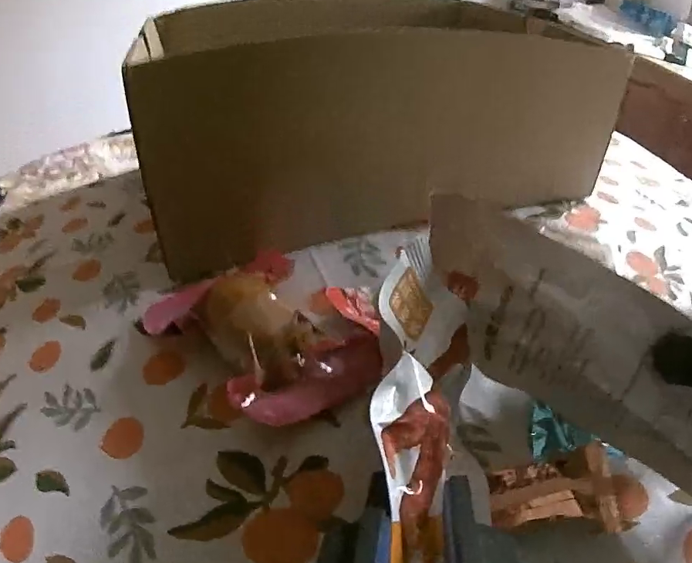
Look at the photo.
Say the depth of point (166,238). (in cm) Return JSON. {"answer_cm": 23.4}
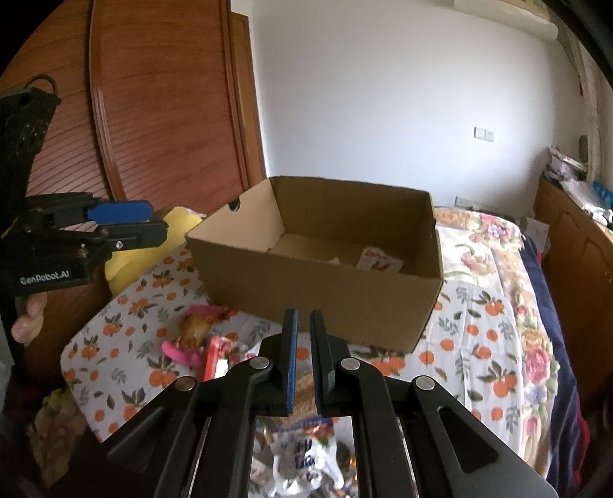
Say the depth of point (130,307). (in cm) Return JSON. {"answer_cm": 34.4}
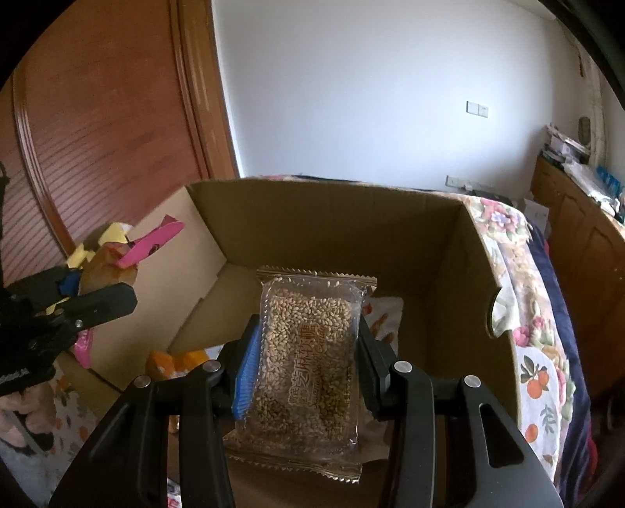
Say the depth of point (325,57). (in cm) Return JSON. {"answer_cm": 125.0}
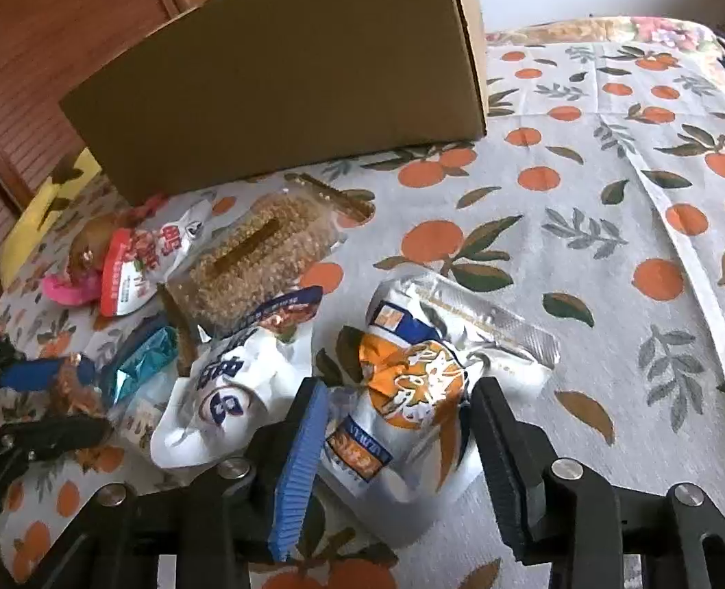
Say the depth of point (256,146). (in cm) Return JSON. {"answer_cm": 25.7}
